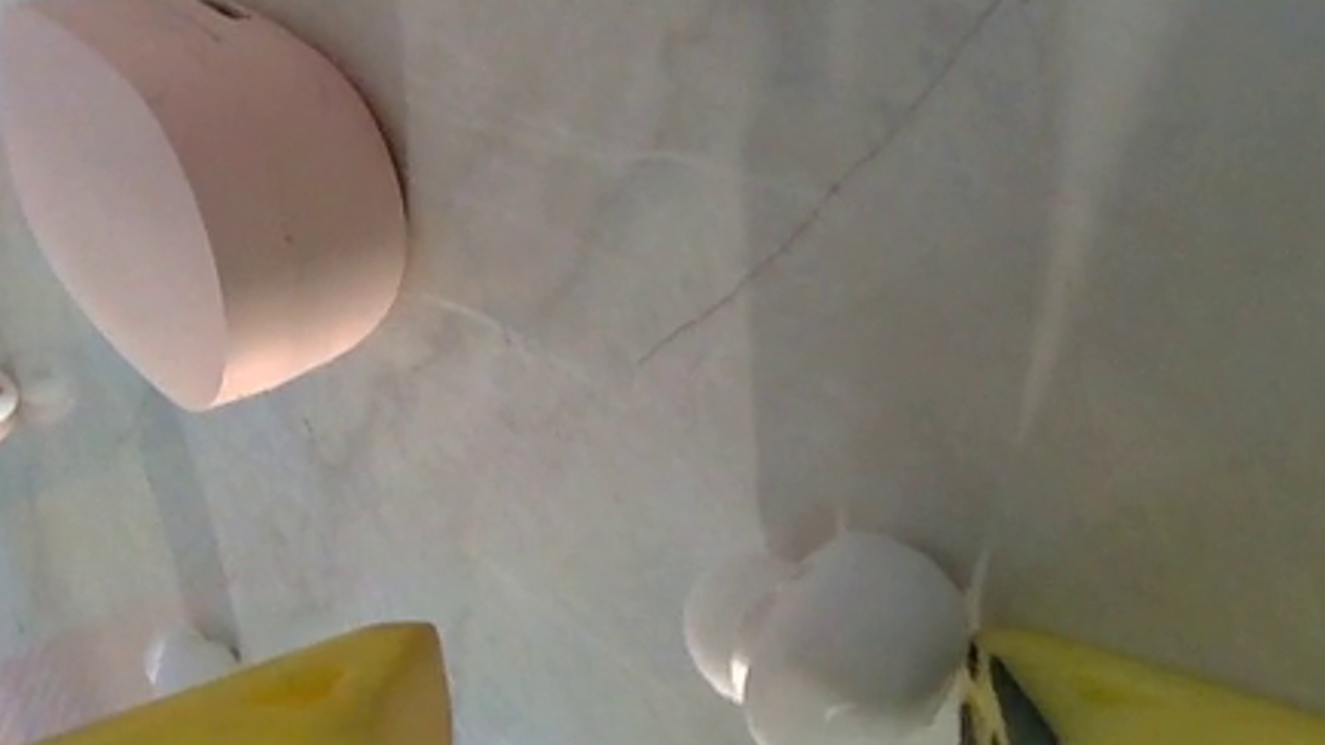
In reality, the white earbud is 0.019 m wide.
